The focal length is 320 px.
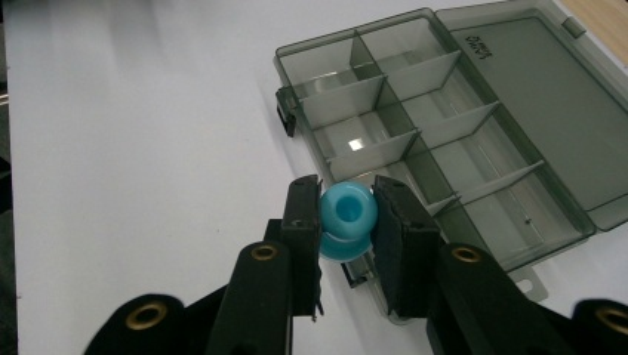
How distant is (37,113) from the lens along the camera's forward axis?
262 millimetres

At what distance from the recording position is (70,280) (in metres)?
0.210

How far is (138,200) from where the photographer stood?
23.2 cm

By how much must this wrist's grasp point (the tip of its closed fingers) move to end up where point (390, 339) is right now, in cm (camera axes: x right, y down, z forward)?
(3.8, 9.3, 8.3)

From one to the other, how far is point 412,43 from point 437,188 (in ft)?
0.457

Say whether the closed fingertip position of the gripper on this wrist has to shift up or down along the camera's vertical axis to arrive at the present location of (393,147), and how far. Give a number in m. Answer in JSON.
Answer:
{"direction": "up", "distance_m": 0.027}

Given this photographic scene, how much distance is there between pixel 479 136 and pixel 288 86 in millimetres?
153

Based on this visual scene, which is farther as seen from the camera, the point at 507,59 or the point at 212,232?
the point at 507,59

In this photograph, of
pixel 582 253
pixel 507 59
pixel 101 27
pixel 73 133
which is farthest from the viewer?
pixel 101 27

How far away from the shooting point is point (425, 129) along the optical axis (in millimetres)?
211

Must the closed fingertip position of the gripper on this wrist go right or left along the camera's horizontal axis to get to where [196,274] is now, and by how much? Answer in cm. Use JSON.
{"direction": "left", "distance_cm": 8.6}

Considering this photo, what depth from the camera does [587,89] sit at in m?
0.267

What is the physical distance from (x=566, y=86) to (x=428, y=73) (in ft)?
0.423

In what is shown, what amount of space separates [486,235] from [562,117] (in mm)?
125

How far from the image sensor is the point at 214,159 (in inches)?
9.66

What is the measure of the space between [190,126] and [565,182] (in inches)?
11.30

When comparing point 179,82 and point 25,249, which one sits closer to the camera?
point 25,249

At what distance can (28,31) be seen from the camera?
29.8 centimetres

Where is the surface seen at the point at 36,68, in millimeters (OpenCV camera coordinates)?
(-243, -95, 281)

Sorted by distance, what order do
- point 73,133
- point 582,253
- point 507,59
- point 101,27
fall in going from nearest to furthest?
point 582,253
point 73,133
point 507,59
point 101,27

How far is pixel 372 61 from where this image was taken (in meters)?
0.231

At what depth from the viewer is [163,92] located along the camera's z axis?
27.0cm

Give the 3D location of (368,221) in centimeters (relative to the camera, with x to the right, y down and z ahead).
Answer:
(1.4, 1.1, 8.4)

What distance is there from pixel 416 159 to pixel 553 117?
13.3cm

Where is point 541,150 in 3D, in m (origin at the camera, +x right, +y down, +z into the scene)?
(0.175, -0.021, 0.246)

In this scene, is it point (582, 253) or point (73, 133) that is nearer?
point (582, 253)

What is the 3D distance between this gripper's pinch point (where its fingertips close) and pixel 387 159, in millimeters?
126
